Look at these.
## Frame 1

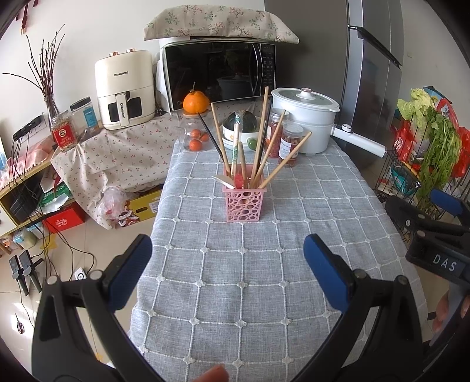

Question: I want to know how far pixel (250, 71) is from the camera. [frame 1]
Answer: 23.6 inches

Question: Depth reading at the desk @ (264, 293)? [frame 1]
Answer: 9.9 inches

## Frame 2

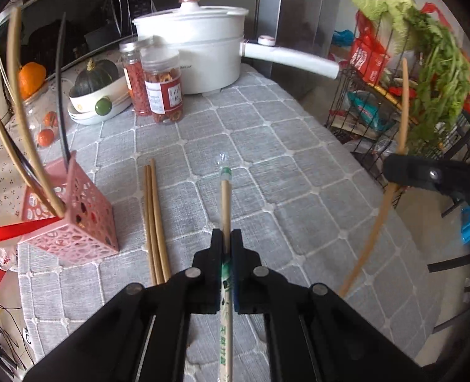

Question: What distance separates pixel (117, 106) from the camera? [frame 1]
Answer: 18.3 inches

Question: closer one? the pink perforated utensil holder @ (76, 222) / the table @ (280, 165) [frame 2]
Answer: the pink perforated utensil holder

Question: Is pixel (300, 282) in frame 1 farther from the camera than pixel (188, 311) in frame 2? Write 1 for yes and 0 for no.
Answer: 1

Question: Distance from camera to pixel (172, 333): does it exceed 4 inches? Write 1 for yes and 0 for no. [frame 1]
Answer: 1

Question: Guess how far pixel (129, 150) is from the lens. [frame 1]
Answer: 24.0 inches

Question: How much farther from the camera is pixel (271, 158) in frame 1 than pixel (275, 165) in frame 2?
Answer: 11.3 inches

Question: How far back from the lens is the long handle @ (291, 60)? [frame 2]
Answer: 11.5 inches

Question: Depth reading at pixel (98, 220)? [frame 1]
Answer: 25.5 inches

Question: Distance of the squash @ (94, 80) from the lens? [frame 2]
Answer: 9.2 inches

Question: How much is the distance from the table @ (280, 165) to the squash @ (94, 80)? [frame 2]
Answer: 14.2 inches

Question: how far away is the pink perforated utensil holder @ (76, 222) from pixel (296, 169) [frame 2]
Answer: 10.2 inches

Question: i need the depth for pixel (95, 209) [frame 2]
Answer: 6.0 inches

